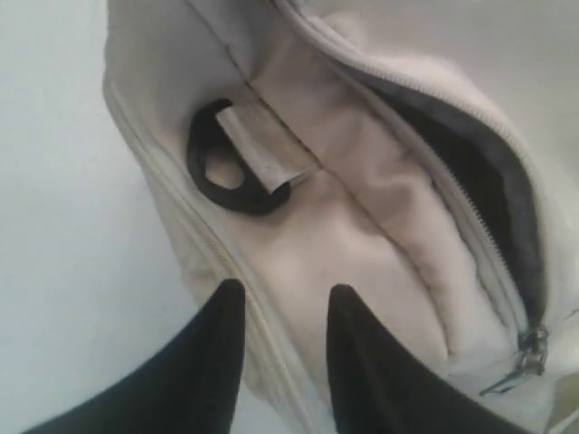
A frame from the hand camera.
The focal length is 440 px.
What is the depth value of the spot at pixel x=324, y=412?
15.4 centimeters
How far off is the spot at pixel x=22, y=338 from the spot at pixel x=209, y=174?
19.1 centimeters
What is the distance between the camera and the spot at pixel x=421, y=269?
15.4 centimeters
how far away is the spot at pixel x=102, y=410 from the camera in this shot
6.2 centimeters
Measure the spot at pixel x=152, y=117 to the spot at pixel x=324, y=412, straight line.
12.2 centimeters
